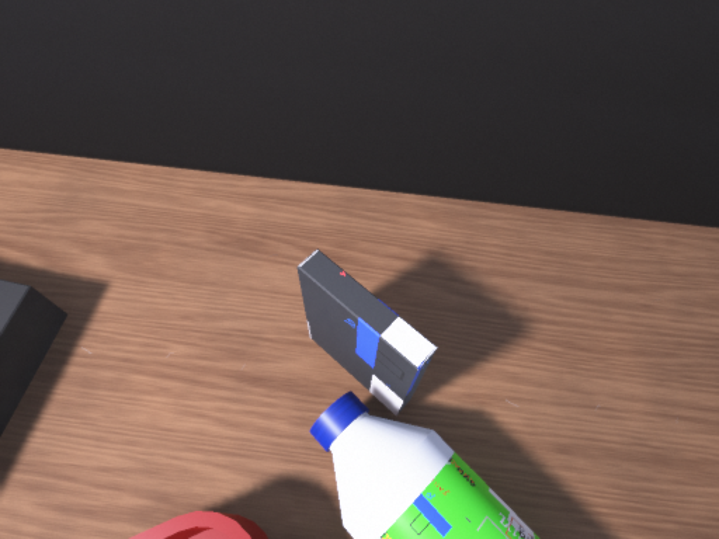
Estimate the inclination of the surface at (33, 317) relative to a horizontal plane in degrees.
About 90 degrees.

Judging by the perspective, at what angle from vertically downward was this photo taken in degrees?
About 28 degrees.

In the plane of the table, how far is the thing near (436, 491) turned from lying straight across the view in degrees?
About 46 degrees.

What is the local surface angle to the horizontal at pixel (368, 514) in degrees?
About 41 degrees.

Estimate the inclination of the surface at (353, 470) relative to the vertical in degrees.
About 43 degrees.

